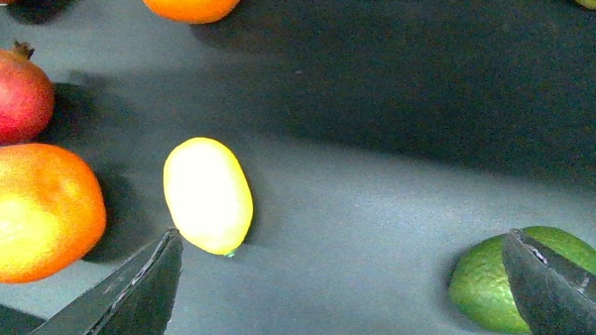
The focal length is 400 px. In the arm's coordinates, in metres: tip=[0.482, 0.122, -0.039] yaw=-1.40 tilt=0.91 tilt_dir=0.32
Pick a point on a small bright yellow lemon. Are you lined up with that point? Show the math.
Small bright yellow lemon: at (208, 195)
Spot straight below the gripper: (365, 284)
Offset right in the image ≈ -0.093 m
Offset up in the image ≈ 0.051 m
Image right, in the arm's axes = (cos(yaw), sin(yaw)) = (cos(-1.40), sin(-1.40)) = (0.170, -0.985)
Image up, in the arm's axes = (-sin(yaw), cos(yaw)) = (0.985, 0.170)
Move = offset right × image right + offset up × image up = -0.093 × (0.170, -0.985) + 0.051 × (0.985, 0.170) = (0.034, 0.100) m
New position = tip + move = (0.482, 0.122) + (0.034, 0.100) = (0.516, 0.222) m
Length of the move = √(0.034² + 0.100²) = 0.106 m
Lined up (within 0.02 m)? 0.106 ≥ 0.02, so no
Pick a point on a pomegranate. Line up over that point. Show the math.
Pomegranate: at (19, 95)
Spot straight below the gripper: (365, 284)
Offset right in the image ≈ -0.254 m
Offset up in the image ≈ 0.134 m
Image right, in the arm's axes = (cos(yaw), sin(yaw)) = (cos(-1.40), sin(-1.40)) = (0.170, -0.985)
Image up, in the arm's axes = (-sin(yaw), cos(yaw)) = (0.985, 0.170)
Move = offset right × image right + offset up × image up = -0.254 × (0.170, -0.985) + 0.134 × (0.985, 0.170) = (0.089, 0.273) m
New position = tip + move = (0.482, 0.122) + (0.089, 0.273) = (0.571, 0.395) m
Length of the move = √(0.089² + 0.273²) = 0.287 m
Lined up before moving (within 0.02 m)? 0.287 ≥ 0.02, so no
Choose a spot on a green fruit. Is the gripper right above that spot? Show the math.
Green fruit: at (495, 284)
Spot straight below the gripper: (365, 284)
Offset right in the image ≈ 0.067 m
Offset up in the image ≈ -0.004 m
Image right, in the arm's axes = (cos(yaw), sin(yaw)) = (cos(-1.40), sin(-1.40)) = (0.170, -0.985)
Image up, in the arm's axes = (-sin(yaw), cos(yaw)) = (0.985, 0.170)
Move = offset right × image right + offset up × image up = 0.067 × (0.170, -0.985) + (-0.004) × (0.985, 0.170) = (0.007, -0.067) m
New position = tip + move = (0.482, 0.122) + (0.007, -0.067) = (0.489, 0.055) m
Length of the move = √(0.007² + (-0.067)²) = 0.067 m
Lined up (within 0.02 m)? 0.067 ≥ 0.02, so no
